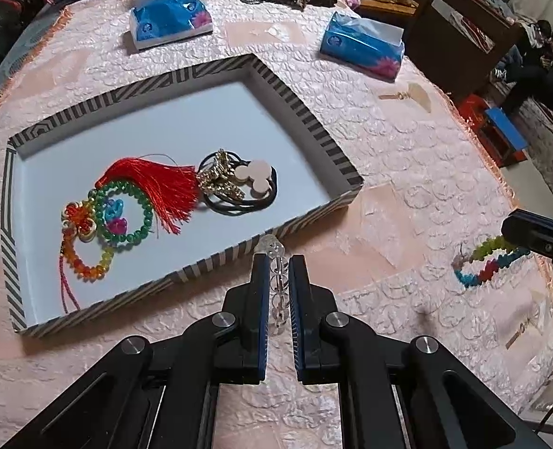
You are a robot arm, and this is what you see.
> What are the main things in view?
Tray, beaded jewellery, tassel, blue packets, black gripper
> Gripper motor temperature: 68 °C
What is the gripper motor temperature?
68 °C
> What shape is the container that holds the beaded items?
It is a shallow rectangle with low sides.
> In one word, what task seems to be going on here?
Sorting
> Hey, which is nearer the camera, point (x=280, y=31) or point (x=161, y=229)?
point (x=161, y=229)
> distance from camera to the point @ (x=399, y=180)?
30.8 cm
